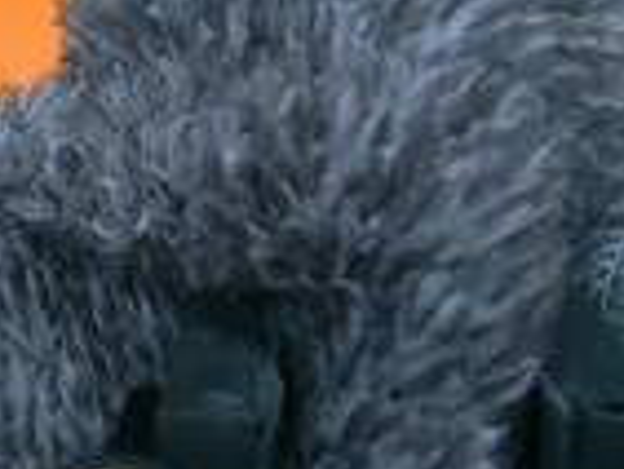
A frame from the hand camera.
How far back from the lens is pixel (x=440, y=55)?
3.4 in
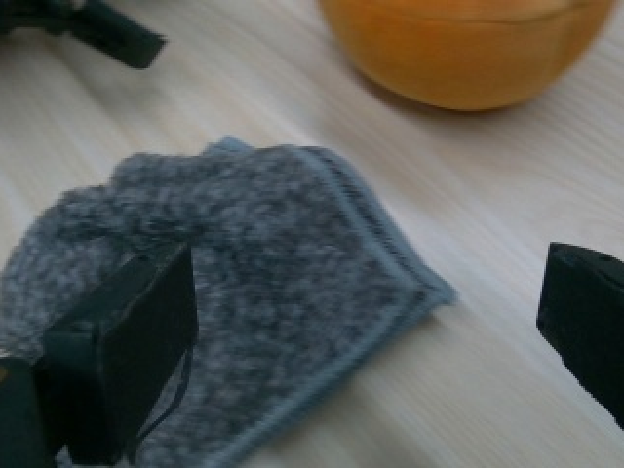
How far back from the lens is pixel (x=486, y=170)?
8.0 in
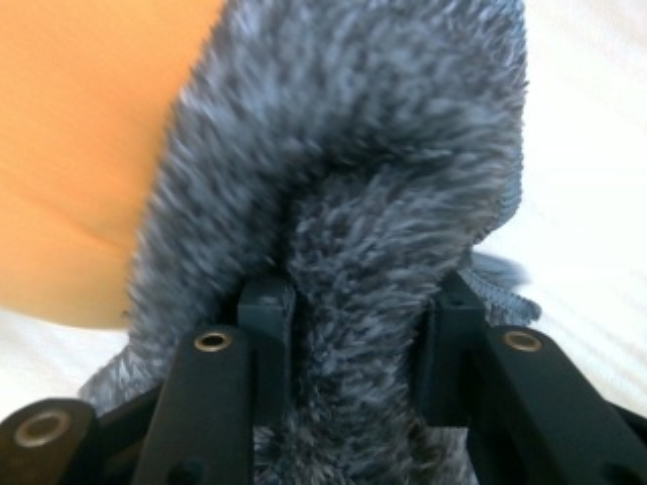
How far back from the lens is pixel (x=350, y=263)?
2.9 in
